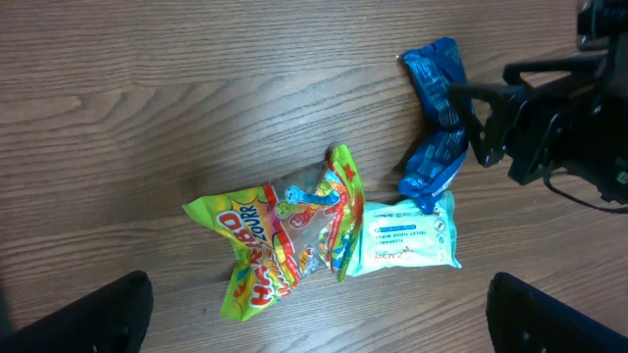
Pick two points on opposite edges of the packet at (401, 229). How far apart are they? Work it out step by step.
Actual size: about 6.7 cm
Edge pixels: (399, 203), (404, 266)
Size in the image = sqrt((404 - 399)^2 + (266 - 203)^2) = 63 px
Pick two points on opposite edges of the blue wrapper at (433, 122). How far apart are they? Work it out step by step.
Actual size: about 17.6 cm
Edge pixels: (431, 211), (436, 41)
Size in the image = sqrt((436 - 431)^2 + (211 - 41)^2) = 170 px
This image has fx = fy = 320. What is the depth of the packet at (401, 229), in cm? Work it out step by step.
Depth = focal length * actual size / size in the image = 320 * 6.7 / 63 = 34.0 cm
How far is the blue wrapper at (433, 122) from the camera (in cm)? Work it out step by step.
Depth = focal length * actual size / size in the image = 320 * 17.6 / 170 = 33.1 cm
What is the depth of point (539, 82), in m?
0.38
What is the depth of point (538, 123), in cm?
21.1
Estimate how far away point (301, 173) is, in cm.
33.4
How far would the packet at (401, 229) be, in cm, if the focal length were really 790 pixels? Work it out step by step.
Depth = focal length * actual size / size in the image = 790 * 6.7 / 63 = 84.0 cm
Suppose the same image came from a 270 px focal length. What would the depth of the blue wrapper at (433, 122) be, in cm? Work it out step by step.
Depth = focal length * actual size / size in the image = 270 * 17.6 / 170 = 28.0 cm
